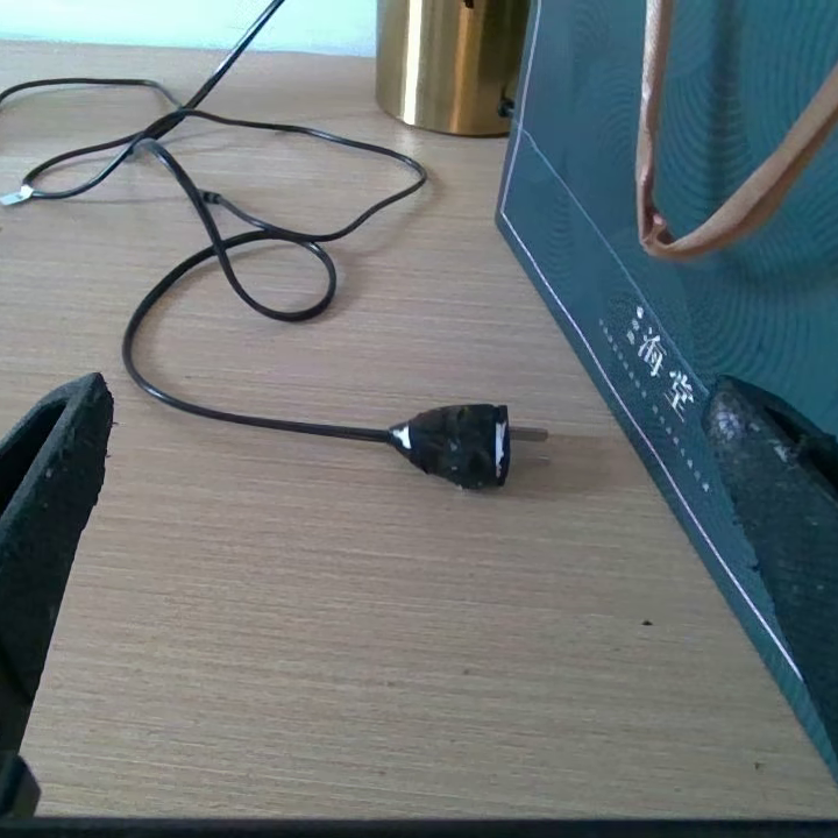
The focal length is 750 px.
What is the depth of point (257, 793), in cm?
21.2
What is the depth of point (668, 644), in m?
0.244
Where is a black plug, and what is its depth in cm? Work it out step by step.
Position in the image: (453, 440)
Edges: (467, 405), (467, 488)
Size in pixels = 488 - 405 = 83 px
Physical size ≈ 3.1 cm
Distance = focal length · physical size / size in pixels = 750 · 3.1 / 83 = 28.0 cm
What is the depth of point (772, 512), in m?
0.097
